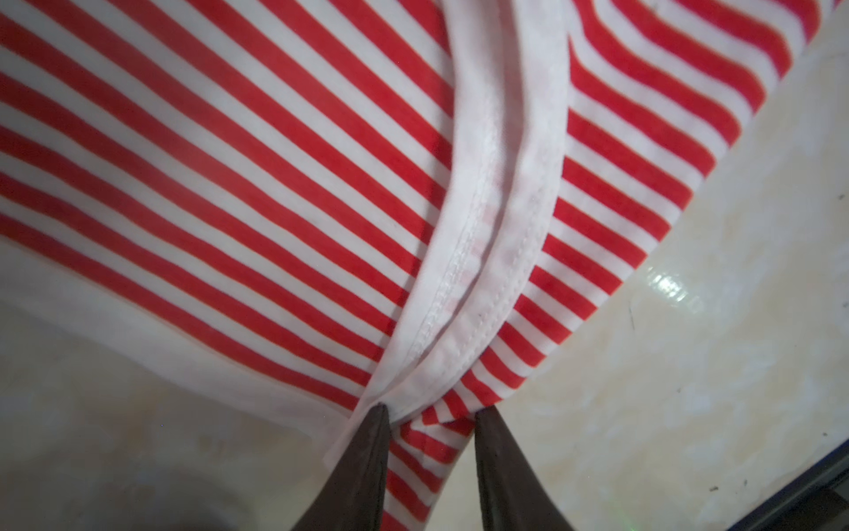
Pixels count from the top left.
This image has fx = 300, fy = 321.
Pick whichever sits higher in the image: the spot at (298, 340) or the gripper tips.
the spot at (298, 340)
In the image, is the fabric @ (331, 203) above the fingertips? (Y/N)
Y
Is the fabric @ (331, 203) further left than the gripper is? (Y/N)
Y
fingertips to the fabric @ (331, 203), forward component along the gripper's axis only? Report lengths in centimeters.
1.2 cm
